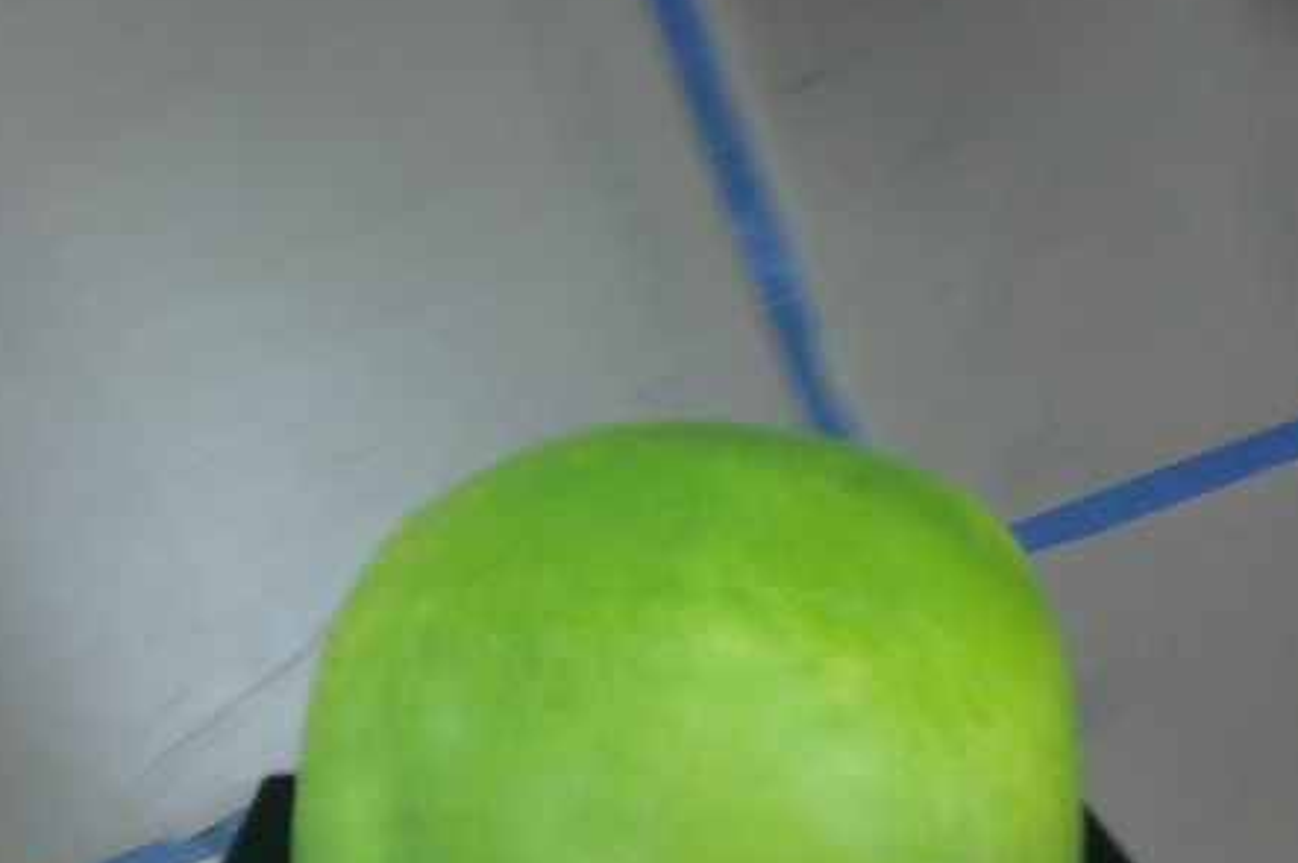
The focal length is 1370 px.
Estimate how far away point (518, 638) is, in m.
0.124
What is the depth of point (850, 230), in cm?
29.2
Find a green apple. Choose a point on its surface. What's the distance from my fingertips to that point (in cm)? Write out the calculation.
Where the fingertips would meet: pixel (649, 820), depth ≈ 16.0 cm
Green apple: pixel (691, 741), depth ≈ 11.6 cm
Ahead = object depth − fingertip depth = 11.6 − 16.0 = -4.4 cm
Right of the fingertips ≈ 0.0 cm
Down from the fingertips ≈ -2.2 cm
Total distance = √(ahead² + right² + down²) = √((-4.4)² + 0.0² + (-2.2)²) = 4.9 cm
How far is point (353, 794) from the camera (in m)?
0.121
